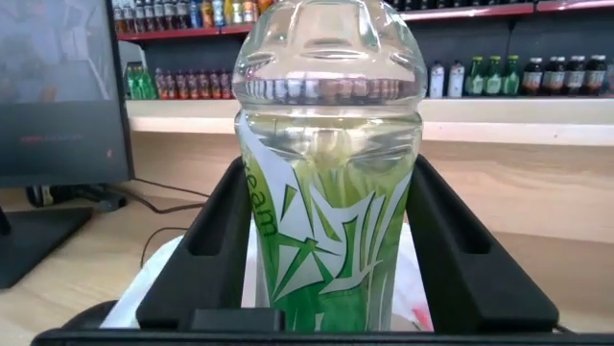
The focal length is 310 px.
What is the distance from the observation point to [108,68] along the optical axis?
0.381 m

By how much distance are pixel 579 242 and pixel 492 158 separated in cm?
15.8

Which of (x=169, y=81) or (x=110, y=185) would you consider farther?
(x=169, y=81)

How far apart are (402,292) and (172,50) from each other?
219.6 cm

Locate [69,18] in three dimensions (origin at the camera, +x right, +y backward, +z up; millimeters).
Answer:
(-284, -371, 186)

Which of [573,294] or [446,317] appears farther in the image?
[573,294]

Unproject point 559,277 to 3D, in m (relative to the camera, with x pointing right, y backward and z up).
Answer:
(0.290, -0.356, -0.118)

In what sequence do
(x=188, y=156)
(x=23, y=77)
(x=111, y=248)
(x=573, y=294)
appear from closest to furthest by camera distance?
(x=573, y=294)
(x=23, y=77)
(x=111, y=248)
(x=188, y=156)

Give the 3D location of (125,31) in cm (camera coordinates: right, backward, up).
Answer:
(-107.3, -183.6, 84.5)

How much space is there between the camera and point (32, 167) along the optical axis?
0.393 m

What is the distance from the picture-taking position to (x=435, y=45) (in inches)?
68.65

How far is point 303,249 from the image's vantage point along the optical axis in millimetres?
97

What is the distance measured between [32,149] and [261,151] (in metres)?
0.447

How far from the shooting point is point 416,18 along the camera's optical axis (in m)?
1.613

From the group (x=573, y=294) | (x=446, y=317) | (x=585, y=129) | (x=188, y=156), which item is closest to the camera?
(x=446, y=317)

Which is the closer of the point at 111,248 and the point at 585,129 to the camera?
the point at 585,129

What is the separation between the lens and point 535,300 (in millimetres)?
68

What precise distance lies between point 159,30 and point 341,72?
2116 mm

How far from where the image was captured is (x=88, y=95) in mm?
383

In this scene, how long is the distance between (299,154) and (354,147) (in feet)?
0.050

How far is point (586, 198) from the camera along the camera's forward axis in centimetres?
39.6

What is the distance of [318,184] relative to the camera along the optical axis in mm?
89

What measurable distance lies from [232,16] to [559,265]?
1.853 metres
